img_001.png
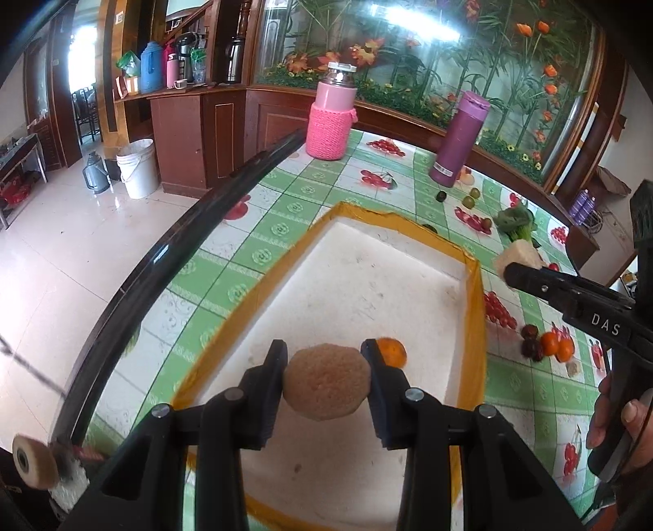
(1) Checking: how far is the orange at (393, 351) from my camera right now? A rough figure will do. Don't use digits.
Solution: One hundred eighty-four millimetres
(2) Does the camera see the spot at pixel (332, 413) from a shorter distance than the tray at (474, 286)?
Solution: Yes
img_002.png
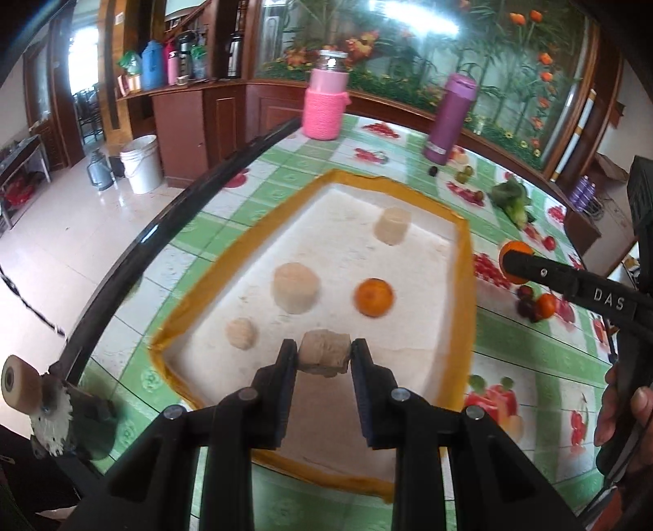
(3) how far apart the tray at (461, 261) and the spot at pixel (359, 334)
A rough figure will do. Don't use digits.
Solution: One hundred thirty-seven millimetres
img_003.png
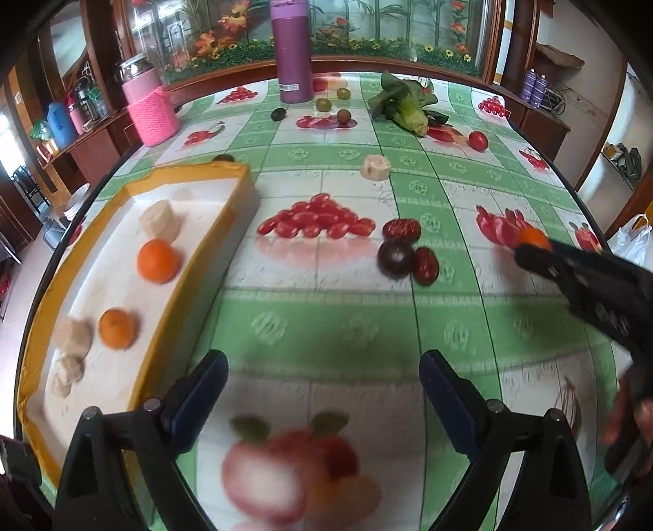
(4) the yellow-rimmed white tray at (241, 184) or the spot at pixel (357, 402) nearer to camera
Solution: The spot at pixel (357, 402)
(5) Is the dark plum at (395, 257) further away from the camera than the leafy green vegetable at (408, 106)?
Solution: No
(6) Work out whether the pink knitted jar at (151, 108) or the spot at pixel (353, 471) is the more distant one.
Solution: The pink knitted jar at (151, 108)
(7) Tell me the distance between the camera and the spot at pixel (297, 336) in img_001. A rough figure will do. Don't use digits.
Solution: Two hundred eight millimetres
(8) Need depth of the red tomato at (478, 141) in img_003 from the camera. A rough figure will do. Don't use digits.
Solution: Two hundred seventy millimetres
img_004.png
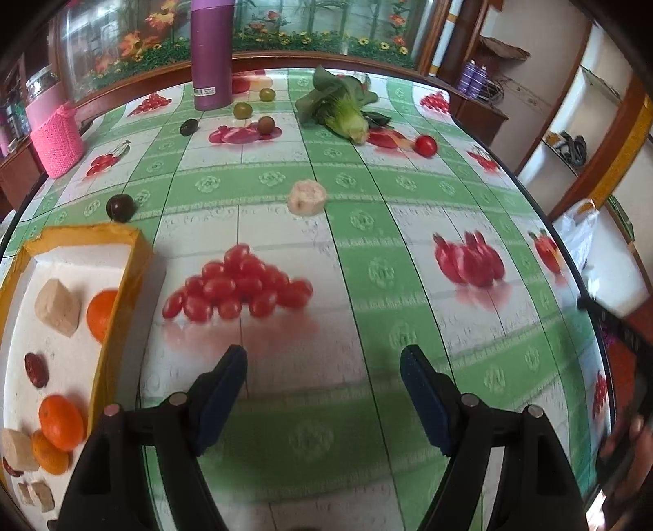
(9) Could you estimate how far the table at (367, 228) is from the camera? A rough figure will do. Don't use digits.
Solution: One hundred ninety-two millimetres
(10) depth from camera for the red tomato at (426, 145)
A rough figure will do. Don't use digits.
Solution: Two hundred sixty-seven millimetres
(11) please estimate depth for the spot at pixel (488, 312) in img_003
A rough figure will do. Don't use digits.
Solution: One hundred fifty-seven millimetres
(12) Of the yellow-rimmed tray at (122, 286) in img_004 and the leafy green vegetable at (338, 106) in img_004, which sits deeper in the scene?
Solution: The leafy green vegetable
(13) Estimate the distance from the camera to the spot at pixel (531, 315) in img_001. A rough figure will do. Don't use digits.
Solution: Two hundred eighty-one millimetres
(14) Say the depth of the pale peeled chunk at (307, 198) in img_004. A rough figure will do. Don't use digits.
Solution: One hundred seventy-eight millimetres
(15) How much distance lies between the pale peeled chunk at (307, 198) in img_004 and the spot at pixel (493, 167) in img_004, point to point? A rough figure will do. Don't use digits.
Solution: Three hundred sixty-two millimetres
